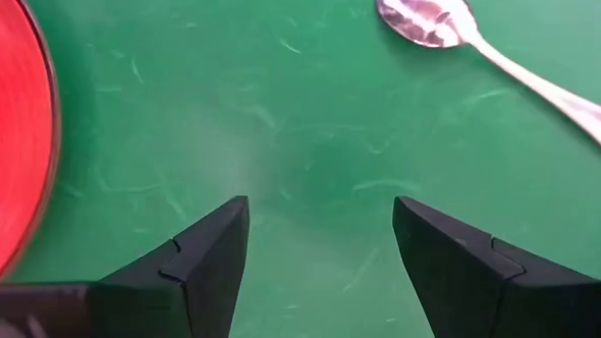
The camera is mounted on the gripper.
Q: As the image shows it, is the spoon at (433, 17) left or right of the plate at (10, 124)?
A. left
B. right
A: B. right
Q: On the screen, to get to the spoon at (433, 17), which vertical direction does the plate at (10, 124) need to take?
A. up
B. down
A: A. up
